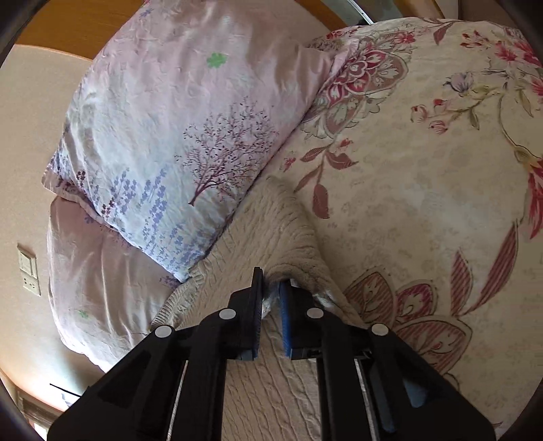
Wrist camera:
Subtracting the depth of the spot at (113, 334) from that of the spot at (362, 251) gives -16.4 cm.
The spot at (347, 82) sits 18.9 cm from the camera.
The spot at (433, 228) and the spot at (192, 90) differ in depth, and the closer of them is the spot at (433, 228).
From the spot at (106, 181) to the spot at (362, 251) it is 34.0 cm.
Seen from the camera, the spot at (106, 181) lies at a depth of 24.1 cm.
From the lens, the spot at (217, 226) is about 27.5 cm away.
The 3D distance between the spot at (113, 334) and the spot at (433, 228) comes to 51.0 cm.
